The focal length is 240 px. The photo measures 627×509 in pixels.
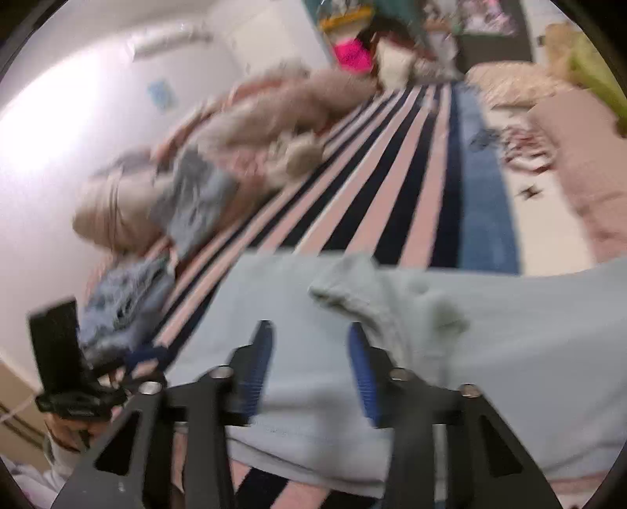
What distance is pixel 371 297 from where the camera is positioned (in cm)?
18.5

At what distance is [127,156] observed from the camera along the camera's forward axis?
60.1 cm

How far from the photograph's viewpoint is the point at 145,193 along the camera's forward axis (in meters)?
0.522

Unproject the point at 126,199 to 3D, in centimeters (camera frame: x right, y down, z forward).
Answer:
(-51.2, -18.9, 52.2)

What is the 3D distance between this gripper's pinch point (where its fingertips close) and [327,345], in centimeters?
6.9

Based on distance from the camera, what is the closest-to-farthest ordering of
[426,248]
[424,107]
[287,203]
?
[426,248] → [287,203] → [424,107]

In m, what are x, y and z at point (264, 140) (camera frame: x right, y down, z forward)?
(-0.135, -0.394, 0.676)

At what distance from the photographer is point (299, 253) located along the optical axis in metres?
0.302

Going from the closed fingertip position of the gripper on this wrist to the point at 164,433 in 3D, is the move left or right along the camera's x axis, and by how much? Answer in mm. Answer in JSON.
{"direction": "left", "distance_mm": 46}

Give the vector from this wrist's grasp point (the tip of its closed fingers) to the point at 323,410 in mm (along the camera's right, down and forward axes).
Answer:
(10, 67, 22)

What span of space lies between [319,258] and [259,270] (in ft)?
0.260

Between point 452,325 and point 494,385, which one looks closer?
point 494,385

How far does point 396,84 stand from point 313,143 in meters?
1.474

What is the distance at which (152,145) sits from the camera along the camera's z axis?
1856 mm

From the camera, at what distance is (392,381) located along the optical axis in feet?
0.235

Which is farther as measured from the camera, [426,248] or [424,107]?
[424,107]

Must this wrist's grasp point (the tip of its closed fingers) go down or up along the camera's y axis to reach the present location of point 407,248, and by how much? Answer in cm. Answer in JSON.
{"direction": "up", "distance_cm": 5.5}

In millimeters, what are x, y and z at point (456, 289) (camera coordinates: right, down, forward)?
(125, 19, 176)

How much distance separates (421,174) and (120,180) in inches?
30.87

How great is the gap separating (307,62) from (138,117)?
2.059 meters

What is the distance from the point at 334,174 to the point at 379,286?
311 millimetres

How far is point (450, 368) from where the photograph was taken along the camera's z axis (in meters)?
0.134

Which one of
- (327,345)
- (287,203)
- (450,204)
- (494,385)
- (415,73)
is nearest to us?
(494,385)

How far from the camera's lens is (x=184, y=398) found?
0.064 metres

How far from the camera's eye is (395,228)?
0.266 metres

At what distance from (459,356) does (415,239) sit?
5.55 inches

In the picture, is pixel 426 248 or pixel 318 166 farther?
pixel 318 166
